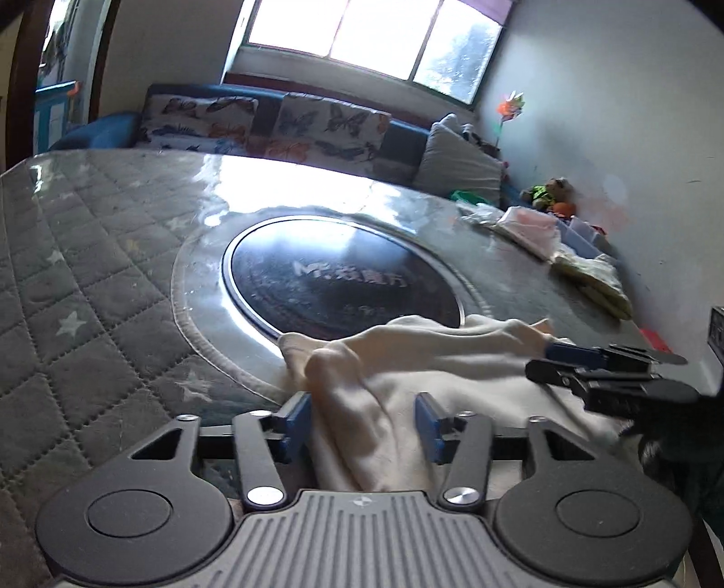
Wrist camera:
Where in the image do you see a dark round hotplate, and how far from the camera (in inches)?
(344,281), 12.2 in
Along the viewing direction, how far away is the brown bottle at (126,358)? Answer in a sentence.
I don't see a brown bottle.
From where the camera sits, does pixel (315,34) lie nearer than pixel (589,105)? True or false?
false
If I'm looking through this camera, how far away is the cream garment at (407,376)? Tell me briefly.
7.8 in from the camera.
